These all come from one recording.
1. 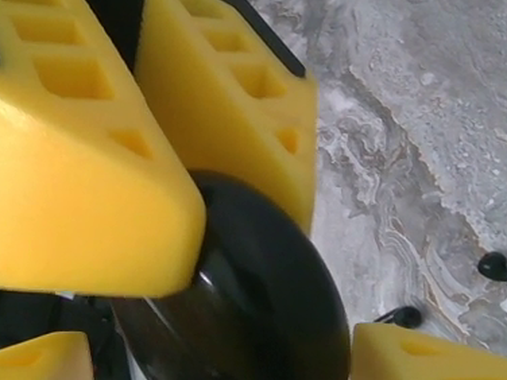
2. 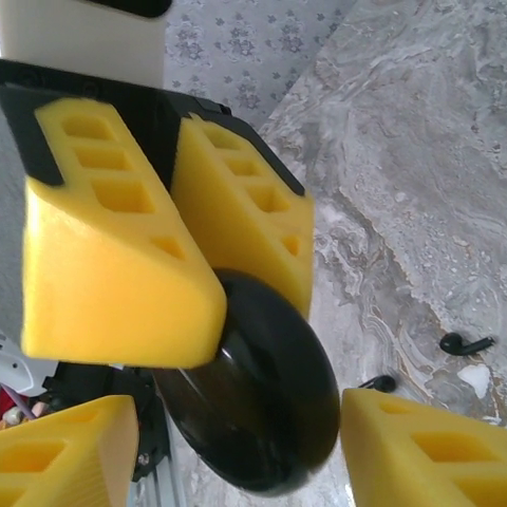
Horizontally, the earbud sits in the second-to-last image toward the right.
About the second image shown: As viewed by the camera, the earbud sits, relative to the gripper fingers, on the right.
